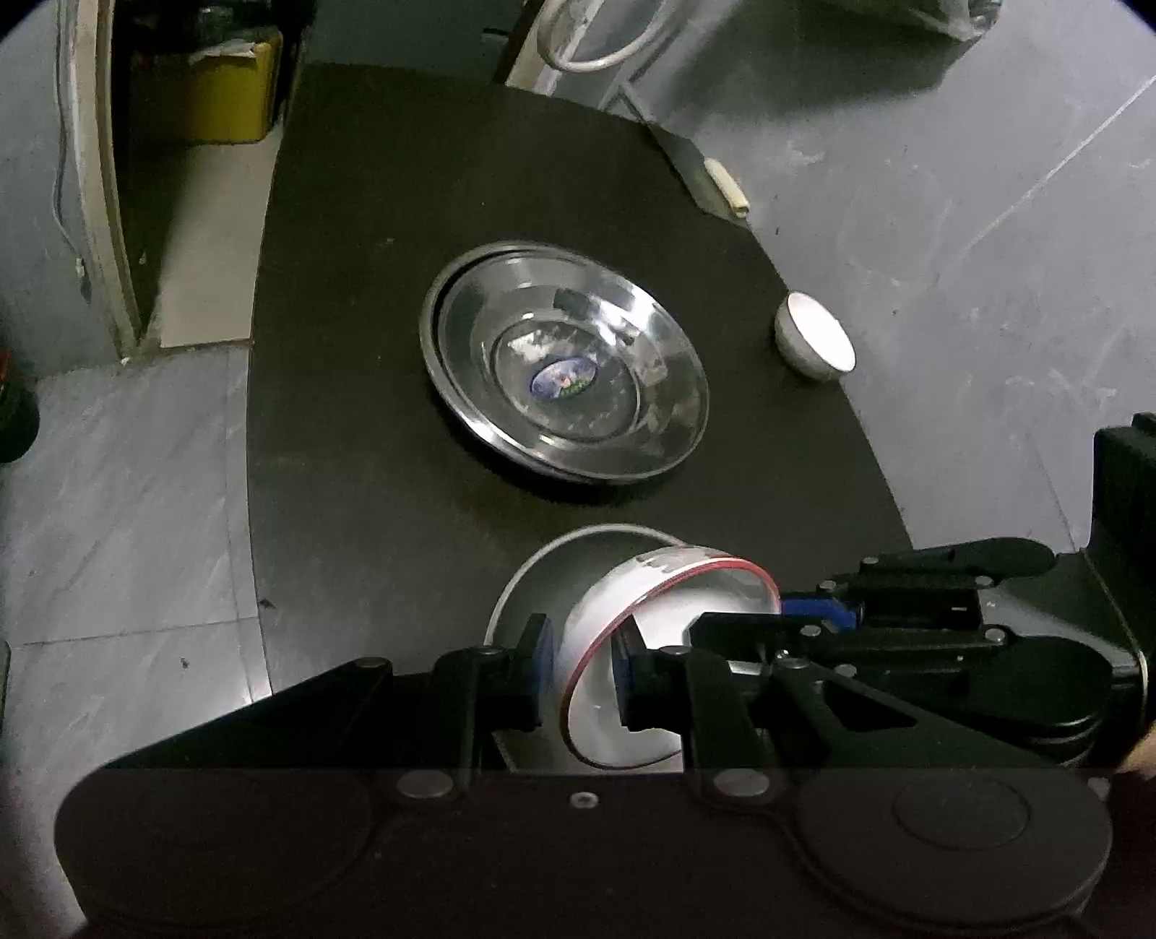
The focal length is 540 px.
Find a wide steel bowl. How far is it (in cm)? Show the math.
Position in the image: (564, 376)
Opposite edges: (428, 295), (700, 437)
Apparent size = √((700 − 428)² + (437 − 295)²) = 307 px
True size ≈ 16.1 cm
Depth = focal length × true size / apparent size = 540 × 16.1 / 307 = 28.3 cm
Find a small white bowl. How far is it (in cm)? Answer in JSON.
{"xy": [817, 336], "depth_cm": 42.2}
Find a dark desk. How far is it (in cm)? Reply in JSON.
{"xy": [347, 434], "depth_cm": 23.1}
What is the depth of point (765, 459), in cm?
36.0
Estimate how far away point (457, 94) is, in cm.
41.7
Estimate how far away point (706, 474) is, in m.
0.33
